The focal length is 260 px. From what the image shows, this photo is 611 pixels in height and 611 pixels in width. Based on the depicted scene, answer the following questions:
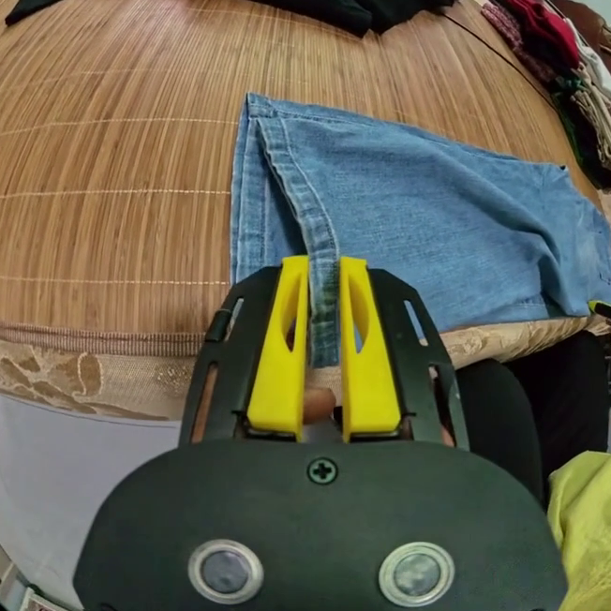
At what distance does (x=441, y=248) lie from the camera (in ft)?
1.191

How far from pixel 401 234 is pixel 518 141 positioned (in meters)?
0.673

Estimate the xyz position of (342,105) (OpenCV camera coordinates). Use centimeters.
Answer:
(5.7, -31.7, 34.2)

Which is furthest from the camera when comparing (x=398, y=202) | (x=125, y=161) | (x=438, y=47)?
(x=438, y=47)

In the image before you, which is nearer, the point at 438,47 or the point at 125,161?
the point at 125,161

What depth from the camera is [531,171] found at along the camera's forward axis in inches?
19.39

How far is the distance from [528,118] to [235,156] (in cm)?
110.1

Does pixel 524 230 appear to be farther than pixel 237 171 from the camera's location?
Yes

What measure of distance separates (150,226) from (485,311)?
1.640ft

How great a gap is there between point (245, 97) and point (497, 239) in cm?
49.7

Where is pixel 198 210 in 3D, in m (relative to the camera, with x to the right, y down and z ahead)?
(-0.124, -0.105, 0.276)

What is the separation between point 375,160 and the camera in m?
0.328

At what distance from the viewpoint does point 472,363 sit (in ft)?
1.370

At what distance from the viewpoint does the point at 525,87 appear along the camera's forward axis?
67.1cm

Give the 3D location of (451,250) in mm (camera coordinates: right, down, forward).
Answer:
(228, -80, 369)

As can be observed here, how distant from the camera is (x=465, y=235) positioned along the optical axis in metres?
0.381

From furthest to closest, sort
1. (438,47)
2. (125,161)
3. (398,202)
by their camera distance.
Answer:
(438,47)
(398,202)
(125,161)

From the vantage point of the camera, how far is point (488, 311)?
0.383m

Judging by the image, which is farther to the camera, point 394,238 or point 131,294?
point 394,238

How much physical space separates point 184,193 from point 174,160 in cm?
4.8

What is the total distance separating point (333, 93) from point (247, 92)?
151 mm

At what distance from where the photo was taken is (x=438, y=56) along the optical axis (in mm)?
455

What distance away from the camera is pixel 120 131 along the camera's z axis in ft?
0.804
